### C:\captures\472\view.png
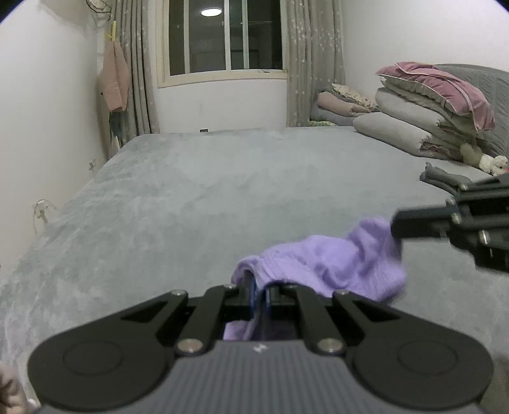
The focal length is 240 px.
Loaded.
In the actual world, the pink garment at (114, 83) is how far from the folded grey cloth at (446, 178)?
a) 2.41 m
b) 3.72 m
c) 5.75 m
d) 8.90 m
a
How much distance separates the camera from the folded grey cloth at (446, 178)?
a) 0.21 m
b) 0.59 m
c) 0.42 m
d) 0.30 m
b
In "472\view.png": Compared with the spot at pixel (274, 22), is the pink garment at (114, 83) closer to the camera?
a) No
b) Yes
b
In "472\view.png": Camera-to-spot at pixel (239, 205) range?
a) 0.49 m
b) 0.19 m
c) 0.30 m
a
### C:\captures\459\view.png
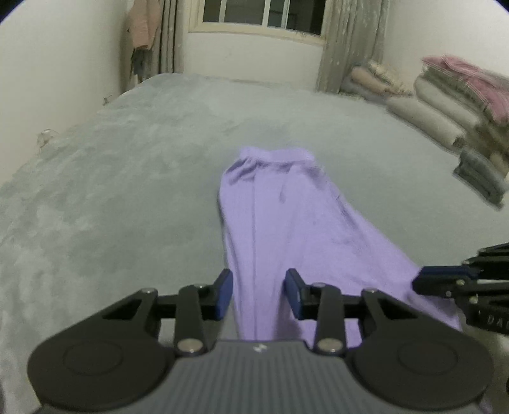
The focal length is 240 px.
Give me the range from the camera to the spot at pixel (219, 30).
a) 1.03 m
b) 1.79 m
b
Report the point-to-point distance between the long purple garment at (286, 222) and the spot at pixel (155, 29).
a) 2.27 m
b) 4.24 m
a
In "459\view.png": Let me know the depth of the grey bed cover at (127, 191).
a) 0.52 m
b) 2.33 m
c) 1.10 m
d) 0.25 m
d
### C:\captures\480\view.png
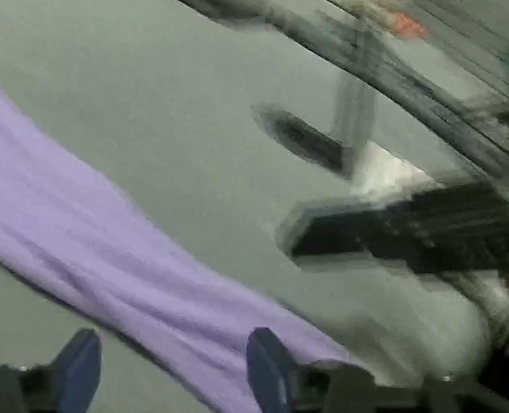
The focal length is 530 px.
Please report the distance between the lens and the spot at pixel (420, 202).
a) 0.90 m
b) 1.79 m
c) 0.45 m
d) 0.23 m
d
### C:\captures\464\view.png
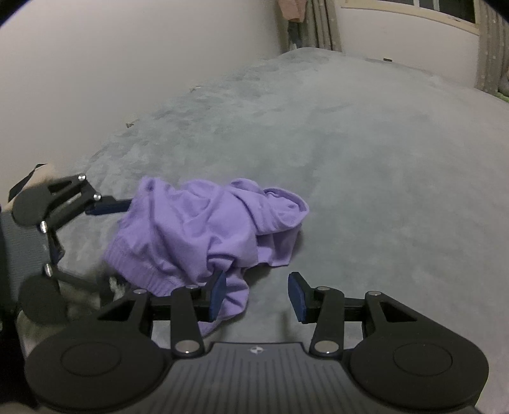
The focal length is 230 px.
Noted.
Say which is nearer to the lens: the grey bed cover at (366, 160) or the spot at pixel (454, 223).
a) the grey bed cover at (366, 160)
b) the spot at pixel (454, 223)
b
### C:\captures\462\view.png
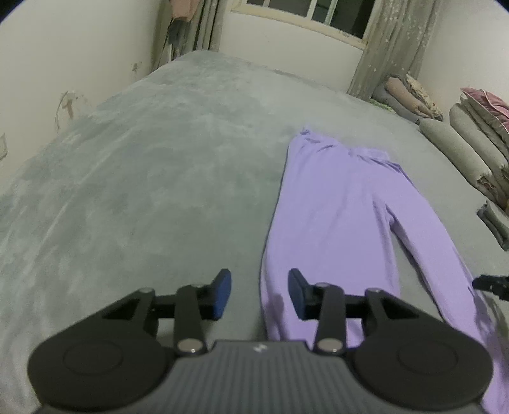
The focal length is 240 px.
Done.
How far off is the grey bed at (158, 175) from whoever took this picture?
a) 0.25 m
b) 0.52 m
a
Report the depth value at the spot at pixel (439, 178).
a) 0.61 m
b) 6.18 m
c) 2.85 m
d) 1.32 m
a
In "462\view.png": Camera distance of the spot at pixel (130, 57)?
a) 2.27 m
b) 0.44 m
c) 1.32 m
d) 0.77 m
c
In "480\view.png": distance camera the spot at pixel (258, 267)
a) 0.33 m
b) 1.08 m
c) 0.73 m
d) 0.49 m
a
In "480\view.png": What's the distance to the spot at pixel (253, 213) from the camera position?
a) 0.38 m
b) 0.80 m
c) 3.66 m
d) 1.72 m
a
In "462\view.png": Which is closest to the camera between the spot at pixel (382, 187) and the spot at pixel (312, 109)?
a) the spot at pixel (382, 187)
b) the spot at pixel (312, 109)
a
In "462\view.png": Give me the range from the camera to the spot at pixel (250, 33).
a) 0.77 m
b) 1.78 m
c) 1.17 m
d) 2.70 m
b
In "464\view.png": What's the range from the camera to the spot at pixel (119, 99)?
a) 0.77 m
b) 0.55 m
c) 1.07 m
c
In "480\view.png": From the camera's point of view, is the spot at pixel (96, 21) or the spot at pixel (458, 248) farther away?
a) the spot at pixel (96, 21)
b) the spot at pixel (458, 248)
a
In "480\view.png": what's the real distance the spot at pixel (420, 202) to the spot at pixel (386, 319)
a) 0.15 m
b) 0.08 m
a
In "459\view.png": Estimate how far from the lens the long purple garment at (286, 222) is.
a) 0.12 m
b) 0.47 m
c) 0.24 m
c
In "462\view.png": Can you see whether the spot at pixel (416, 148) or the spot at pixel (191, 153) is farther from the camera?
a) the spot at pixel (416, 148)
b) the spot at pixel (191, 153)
a
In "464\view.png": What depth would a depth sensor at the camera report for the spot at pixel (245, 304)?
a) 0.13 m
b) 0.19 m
b
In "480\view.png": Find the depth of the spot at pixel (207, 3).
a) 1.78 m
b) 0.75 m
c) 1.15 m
b
